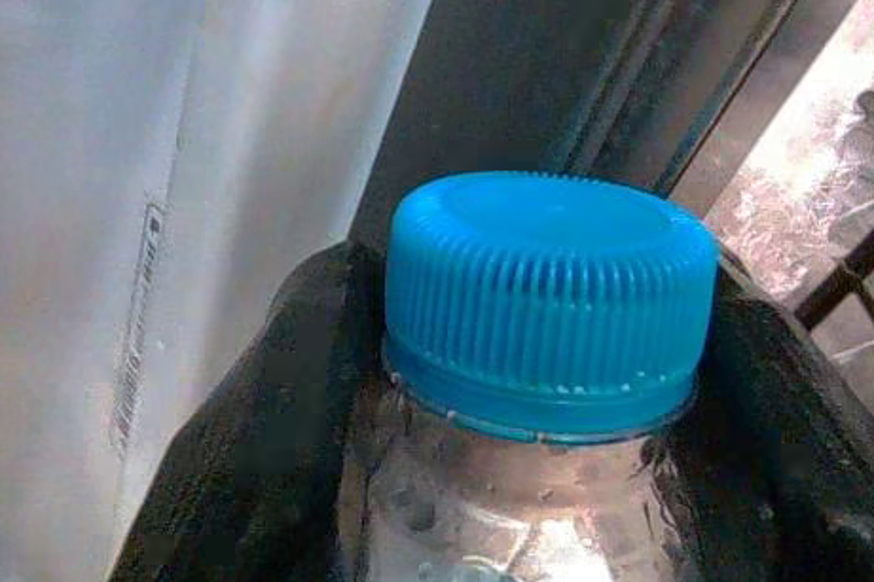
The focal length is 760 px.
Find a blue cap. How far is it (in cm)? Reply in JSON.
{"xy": [546, 281], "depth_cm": 6.4}
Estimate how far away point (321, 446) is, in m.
0.062
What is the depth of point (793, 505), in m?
0.063
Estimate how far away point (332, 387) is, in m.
0.066
